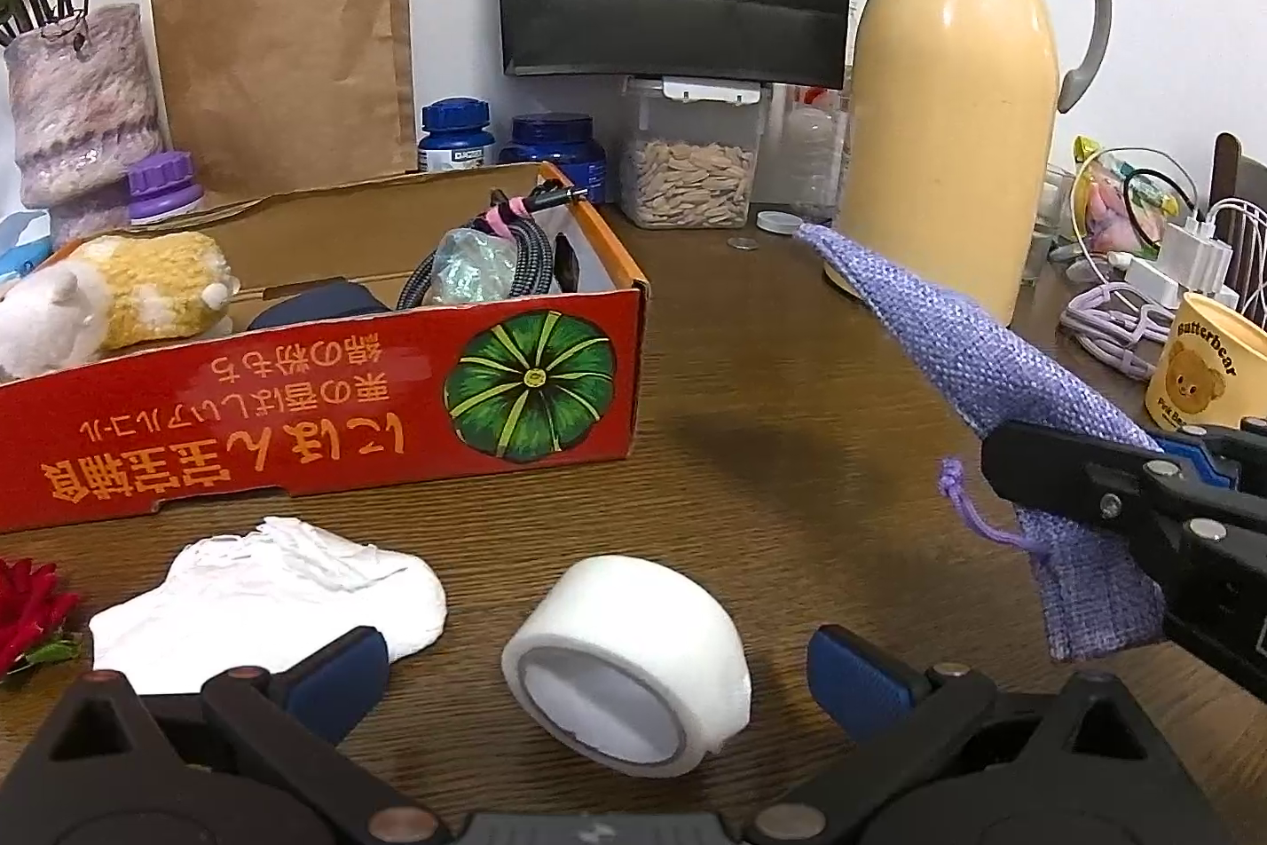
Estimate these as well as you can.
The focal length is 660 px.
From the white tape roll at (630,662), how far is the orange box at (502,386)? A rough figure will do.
about 5 inches

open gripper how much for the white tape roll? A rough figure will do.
about 2 inches

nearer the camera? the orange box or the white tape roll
the white tape roll

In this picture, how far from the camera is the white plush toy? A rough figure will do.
about 10 inches

